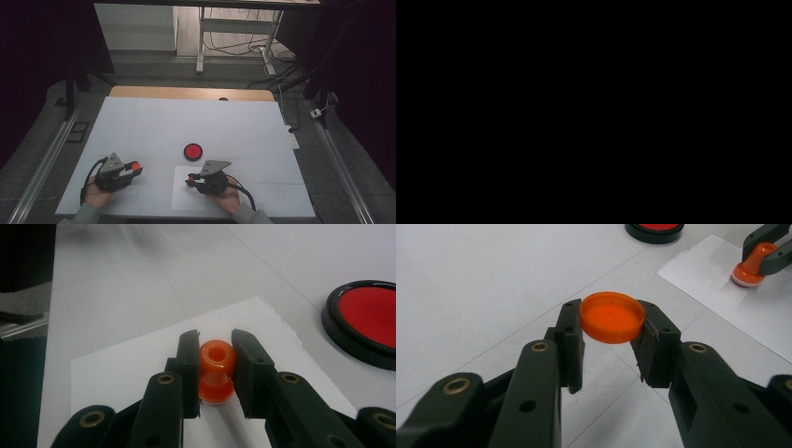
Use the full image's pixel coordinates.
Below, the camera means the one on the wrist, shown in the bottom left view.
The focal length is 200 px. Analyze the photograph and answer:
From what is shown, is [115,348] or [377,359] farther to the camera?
[115,348]

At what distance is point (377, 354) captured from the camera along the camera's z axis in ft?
0.375

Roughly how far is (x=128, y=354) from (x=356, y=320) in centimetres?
15.2

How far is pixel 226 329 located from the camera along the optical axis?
0.149 meters

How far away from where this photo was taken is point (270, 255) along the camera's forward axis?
201 mm

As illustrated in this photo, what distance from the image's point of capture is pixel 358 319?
12.8 centimetres

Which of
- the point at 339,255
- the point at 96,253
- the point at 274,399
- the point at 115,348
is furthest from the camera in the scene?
the point at 96,253

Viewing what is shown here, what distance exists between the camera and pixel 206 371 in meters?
0.091

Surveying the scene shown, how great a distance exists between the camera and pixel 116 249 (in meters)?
0.230

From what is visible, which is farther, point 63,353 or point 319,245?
point 319,245

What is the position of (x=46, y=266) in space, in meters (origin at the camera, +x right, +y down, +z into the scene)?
(-0.790, -0.362, 1.051)

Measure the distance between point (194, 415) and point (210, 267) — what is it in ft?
0.505

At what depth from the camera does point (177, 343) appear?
0.473 ft

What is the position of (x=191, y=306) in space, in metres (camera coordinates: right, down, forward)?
(-0.005, -0.024, 0.166)

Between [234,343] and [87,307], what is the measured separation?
0.140 meters

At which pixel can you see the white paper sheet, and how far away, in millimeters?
(116, 378), 131 millimeters

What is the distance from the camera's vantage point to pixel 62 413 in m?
0.119

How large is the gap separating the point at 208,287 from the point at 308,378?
0.105m
